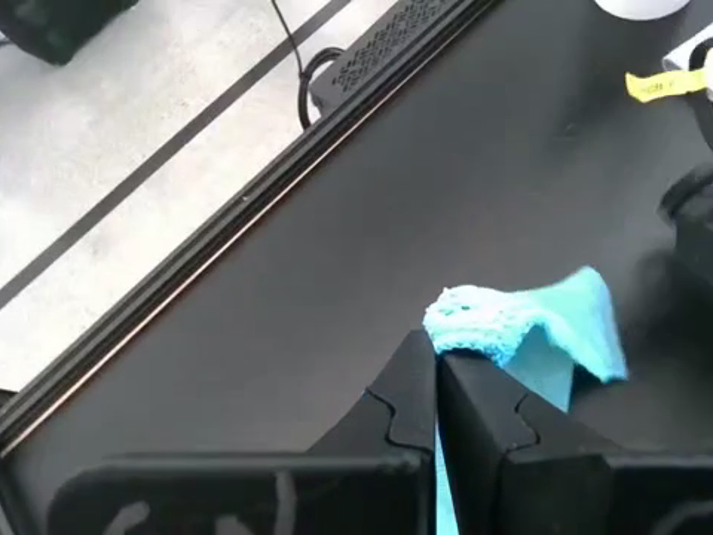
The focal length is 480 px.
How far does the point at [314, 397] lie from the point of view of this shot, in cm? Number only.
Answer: 37.5
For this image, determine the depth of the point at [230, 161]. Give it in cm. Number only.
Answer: 162.8
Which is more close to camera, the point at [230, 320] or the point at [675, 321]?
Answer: point at [675, 321]
